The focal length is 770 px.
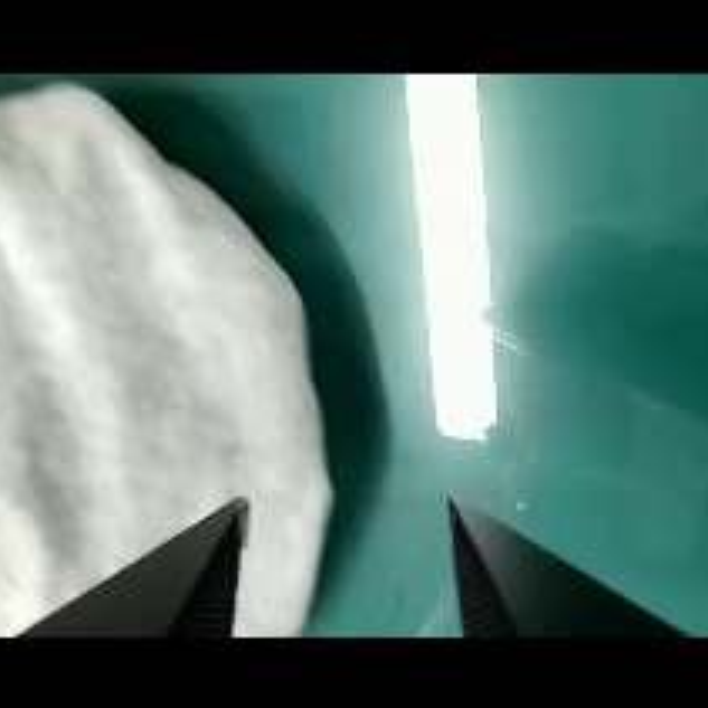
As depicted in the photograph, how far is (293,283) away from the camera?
0.231m

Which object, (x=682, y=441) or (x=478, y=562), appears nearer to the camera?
(x=478, y=562)

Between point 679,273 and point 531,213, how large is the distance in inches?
1.47

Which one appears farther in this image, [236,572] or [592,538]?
[592,538]

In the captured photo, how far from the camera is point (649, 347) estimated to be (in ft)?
0.641

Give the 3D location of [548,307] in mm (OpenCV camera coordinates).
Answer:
(50, -12, 203)

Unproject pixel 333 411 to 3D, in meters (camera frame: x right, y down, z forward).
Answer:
(-0.006, 0.018, 0.241)

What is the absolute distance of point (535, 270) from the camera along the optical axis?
0.661 ft

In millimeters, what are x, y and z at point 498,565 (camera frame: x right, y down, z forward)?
(24, 36, 129)

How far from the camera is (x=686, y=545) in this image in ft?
0.679

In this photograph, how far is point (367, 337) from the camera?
22.8 centimetres

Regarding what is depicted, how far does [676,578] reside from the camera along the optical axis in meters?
0.211

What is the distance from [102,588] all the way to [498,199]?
136 millimetres

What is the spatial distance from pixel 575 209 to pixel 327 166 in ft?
0.223

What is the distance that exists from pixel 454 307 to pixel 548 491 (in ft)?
0.193

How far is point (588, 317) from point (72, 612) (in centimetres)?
14.3

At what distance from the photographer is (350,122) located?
210 mm

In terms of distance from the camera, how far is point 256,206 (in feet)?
0.755

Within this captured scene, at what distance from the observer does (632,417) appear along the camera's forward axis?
0.203 metres

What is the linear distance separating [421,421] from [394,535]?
43mm

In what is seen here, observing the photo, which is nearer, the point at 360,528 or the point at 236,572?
the point at 236,572
